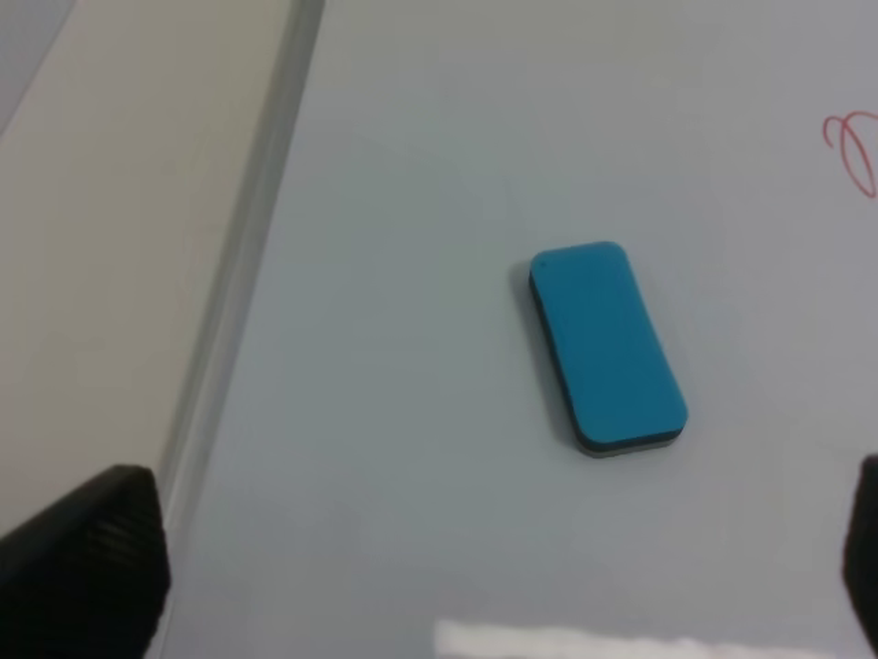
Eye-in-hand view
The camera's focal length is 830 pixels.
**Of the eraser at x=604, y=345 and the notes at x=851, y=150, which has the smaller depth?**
the eraser

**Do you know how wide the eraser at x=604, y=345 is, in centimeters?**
5.1 cm

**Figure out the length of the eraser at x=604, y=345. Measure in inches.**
4.2 in

